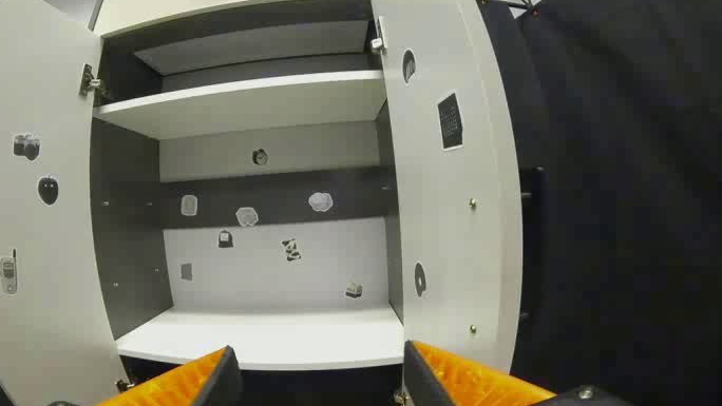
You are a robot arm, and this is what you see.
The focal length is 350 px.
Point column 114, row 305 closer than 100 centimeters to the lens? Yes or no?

yes

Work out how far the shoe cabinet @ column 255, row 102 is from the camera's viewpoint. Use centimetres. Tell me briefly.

49.5 centimeters, roughly.

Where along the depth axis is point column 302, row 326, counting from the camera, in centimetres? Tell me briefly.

Point column 302, row 326 sits about 56.9 centimeters away.

